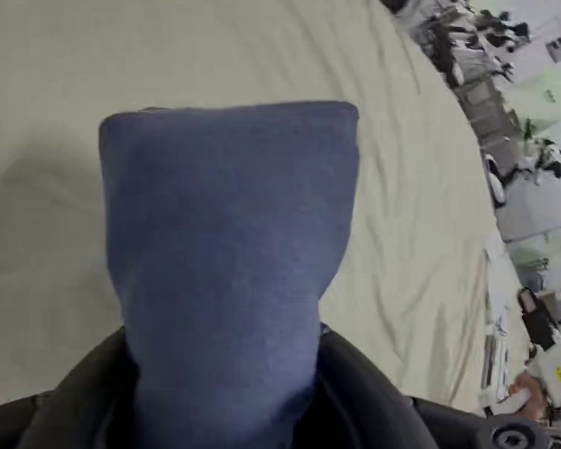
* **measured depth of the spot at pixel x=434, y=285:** 60.0 cm
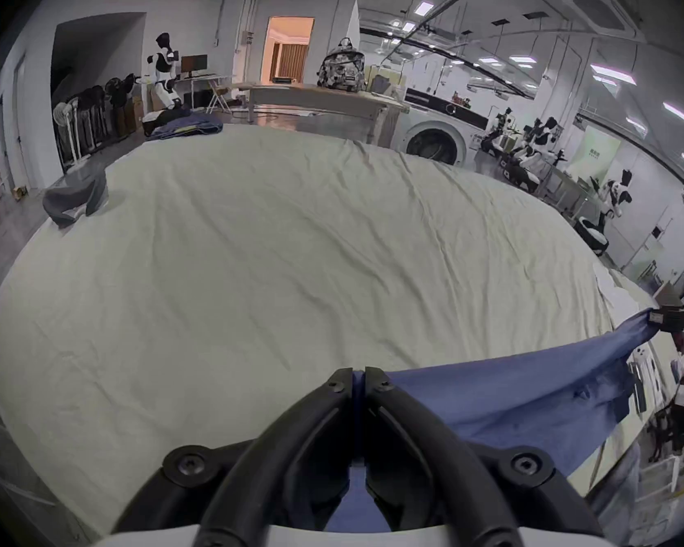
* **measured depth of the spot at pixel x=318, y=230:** 37.8 cm
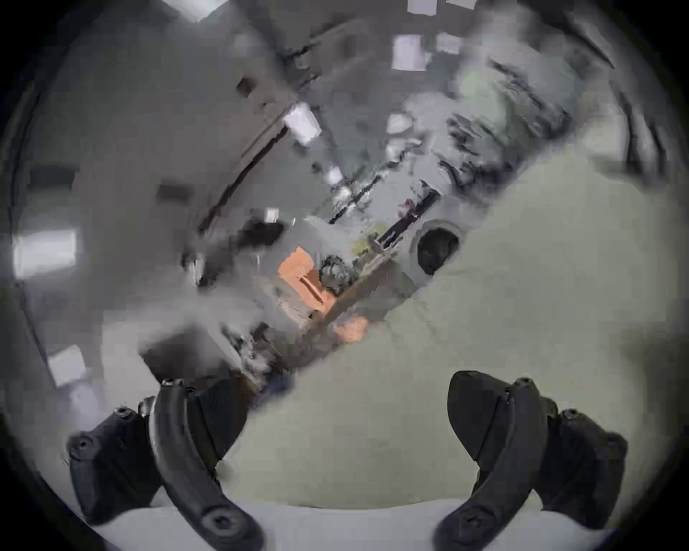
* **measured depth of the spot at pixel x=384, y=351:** 65.6 cm
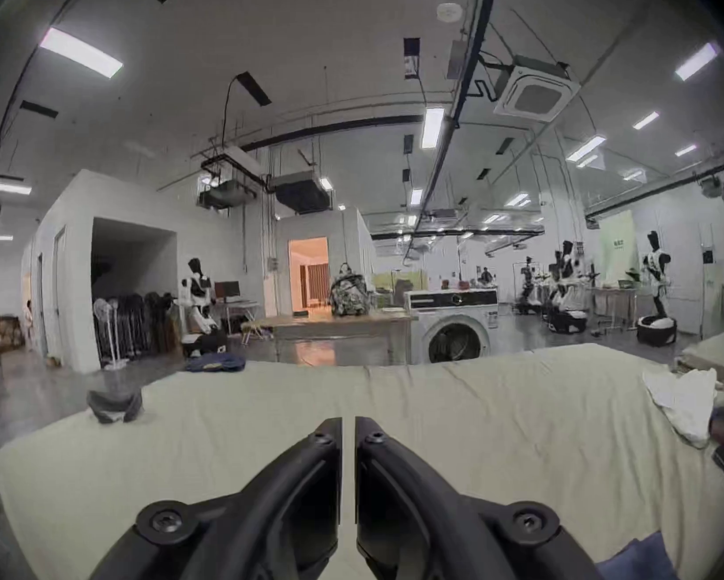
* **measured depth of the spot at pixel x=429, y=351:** 154.1 cm
